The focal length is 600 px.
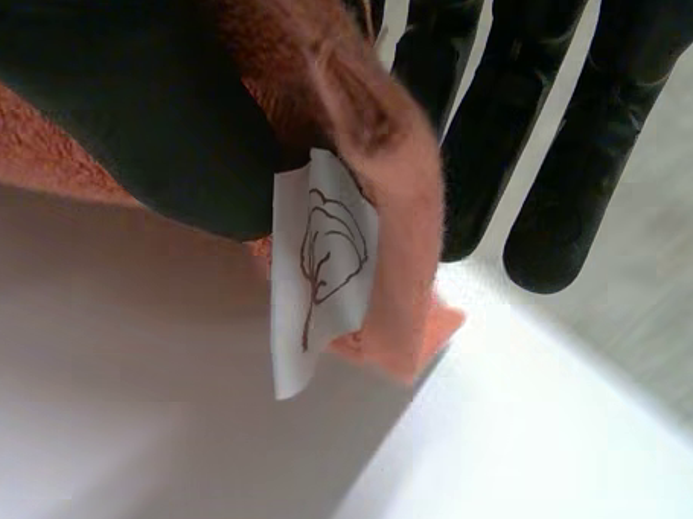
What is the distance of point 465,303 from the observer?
1.877 feet

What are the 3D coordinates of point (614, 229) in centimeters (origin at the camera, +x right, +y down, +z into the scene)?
(27.6, -3.1, 61.1)

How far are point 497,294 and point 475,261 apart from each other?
0.049 m

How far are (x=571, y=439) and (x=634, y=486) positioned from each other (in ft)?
0.196

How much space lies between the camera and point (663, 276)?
60.0 cm

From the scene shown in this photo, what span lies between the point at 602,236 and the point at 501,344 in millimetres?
179

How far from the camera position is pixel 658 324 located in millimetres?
611

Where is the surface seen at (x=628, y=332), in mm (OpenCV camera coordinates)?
(298, 77, 624)

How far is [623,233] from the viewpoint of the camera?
608 mm

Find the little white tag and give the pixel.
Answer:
(322, 273)

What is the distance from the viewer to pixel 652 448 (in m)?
0.537

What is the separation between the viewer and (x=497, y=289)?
0.650 m

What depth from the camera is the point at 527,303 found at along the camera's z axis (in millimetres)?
661

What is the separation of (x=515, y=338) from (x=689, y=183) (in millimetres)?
227

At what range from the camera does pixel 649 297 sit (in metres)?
0.609
